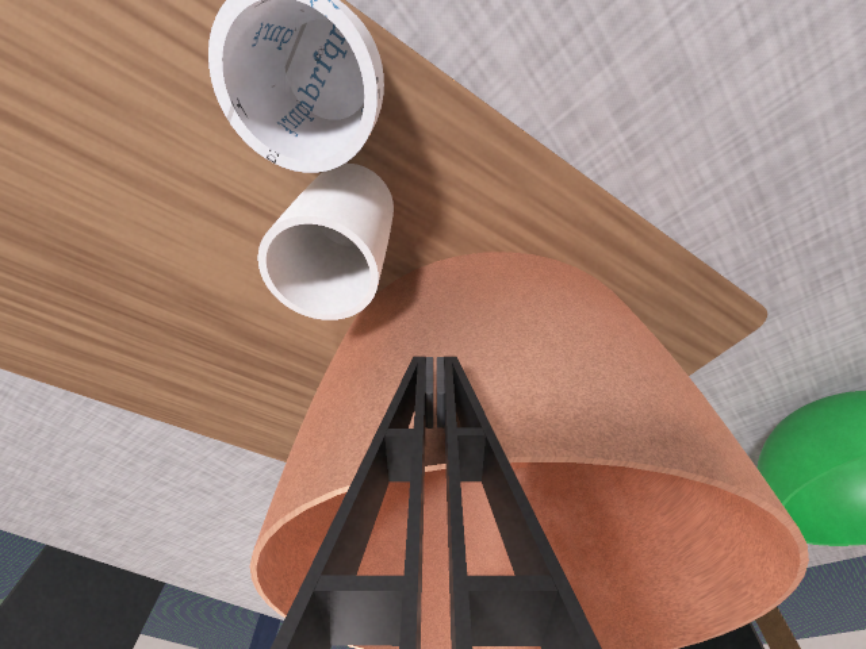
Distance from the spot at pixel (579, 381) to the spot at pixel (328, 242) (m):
0.130 meters
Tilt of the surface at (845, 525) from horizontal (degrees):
82 degrees
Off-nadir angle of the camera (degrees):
38 degrees
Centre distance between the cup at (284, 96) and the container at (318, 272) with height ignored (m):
0.054 meters
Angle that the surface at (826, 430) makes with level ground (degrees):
74 degrees
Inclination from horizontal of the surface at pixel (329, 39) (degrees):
0 degrees
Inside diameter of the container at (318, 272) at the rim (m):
0.037 meters
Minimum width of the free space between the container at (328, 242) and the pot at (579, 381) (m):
0.017 meters
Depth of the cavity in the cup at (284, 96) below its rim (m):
0.042 meters
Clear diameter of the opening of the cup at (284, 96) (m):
0.042 meters
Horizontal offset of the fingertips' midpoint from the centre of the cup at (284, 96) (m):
0.078 meters
